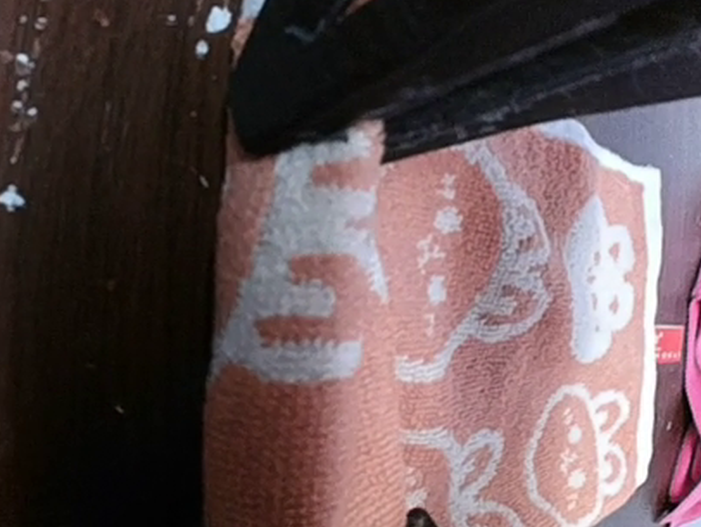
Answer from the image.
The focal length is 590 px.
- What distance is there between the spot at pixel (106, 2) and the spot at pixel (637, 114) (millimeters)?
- 233 mm
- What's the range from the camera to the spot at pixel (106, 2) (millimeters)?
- 75 mm
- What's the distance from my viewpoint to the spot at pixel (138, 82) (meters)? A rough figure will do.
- 0.08 m
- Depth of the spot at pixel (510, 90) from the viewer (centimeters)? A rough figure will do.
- 6 cm
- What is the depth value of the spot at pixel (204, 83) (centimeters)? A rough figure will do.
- 9 cm
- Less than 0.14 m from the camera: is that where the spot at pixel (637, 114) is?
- no
